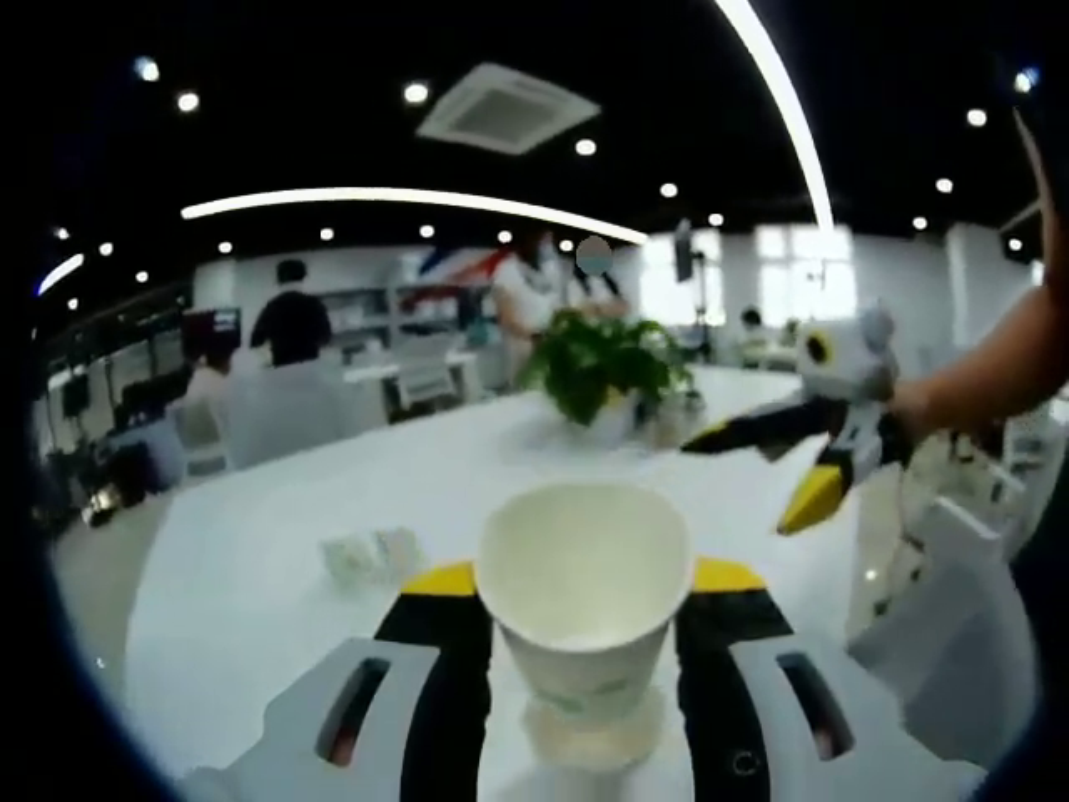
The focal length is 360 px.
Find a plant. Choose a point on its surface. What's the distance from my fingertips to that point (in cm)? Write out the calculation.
Where the fingertips would meet: pixel (563, 548), depth ≈ 12.4 cm
Plant: pixel (588, 363), depth ≈ 69.1 cm
Ahead = object depth − fingertip depth = 69.1 − 12.4 = 56.7 cm
Right of the fingertips ≈ 3.8 cm
Down from the fingertips ≈ -14.4 cm
Distance = √(ahead² + right² + down²) = √(56.7² + 3.8² + (-14.4)²) = 58.6 cm
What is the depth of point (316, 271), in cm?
384.6
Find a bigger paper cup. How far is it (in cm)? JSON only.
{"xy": [585, 572], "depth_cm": 12.4}
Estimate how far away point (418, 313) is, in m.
5.022
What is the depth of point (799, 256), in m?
4.314
